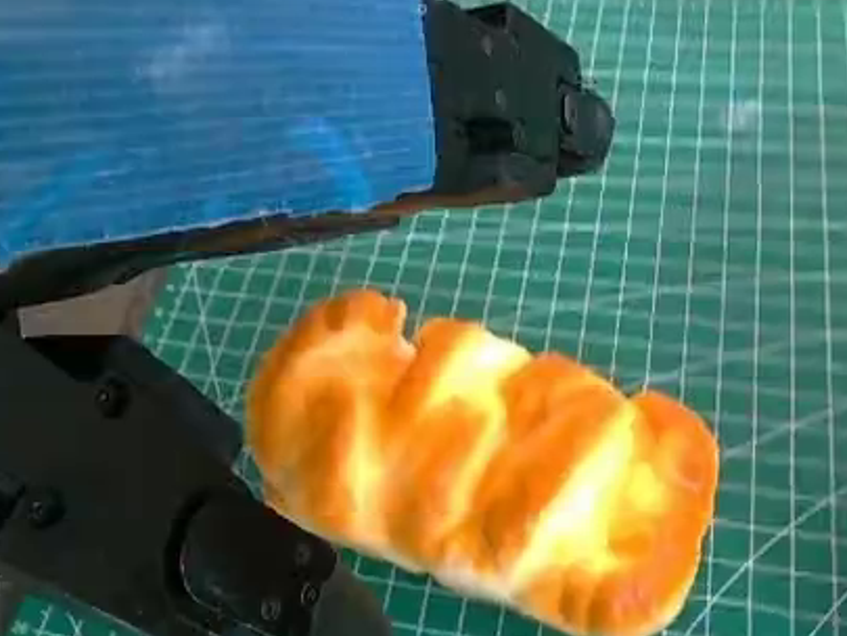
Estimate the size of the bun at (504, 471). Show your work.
Actual span ~ 10.8 cm
Edge pixels: (256, 377), (702, 547)
Span in pixels = sqrt((702 - 256)**2 + (547 - 377)**2) = 477 px
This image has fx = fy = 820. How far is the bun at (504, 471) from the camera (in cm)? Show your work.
Distance from the camera = focal length * actual span / span in pixels = 820 * 10.8 / 477 = 18.6 cm
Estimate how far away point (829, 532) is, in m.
0.202
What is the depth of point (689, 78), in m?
0.286
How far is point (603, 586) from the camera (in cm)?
17.0
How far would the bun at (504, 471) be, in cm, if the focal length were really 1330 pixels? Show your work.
Distance from the camera = focal length * actual span / span in pixels = 1330 * 10.8 / 477 = 30.1 cm
